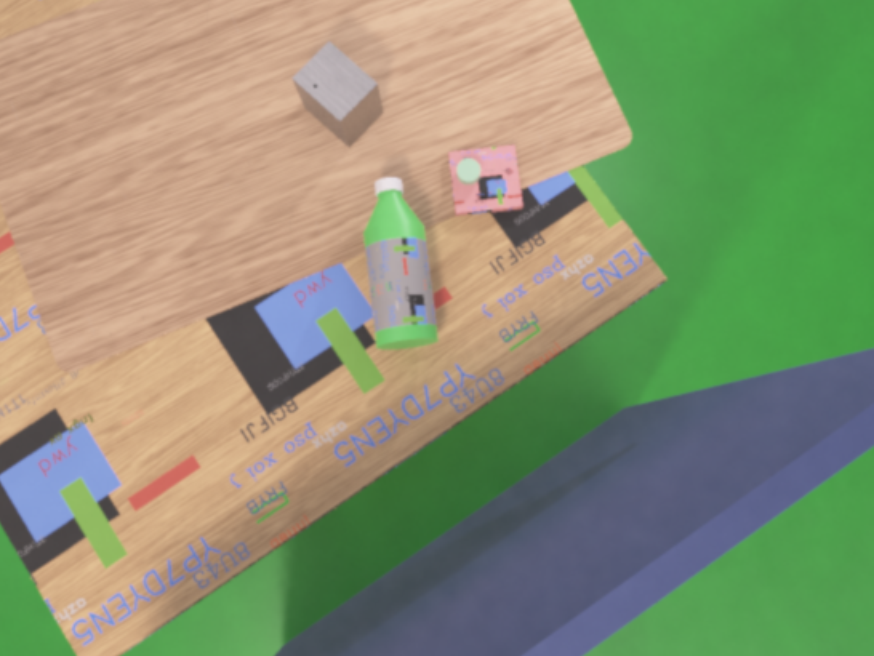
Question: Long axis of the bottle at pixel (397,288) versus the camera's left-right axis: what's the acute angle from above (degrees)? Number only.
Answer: 83

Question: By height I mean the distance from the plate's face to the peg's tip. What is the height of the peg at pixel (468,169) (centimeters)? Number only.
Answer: 1.2

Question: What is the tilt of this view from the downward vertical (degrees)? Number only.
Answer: 9

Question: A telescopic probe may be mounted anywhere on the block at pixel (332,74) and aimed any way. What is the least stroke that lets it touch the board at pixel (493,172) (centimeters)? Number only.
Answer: 9.1

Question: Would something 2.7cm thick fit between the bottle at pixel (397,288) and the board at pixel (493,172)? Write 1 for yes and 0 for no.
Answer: 1

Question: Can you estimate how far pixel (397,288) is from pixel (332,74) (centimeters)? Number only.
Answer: 24.1

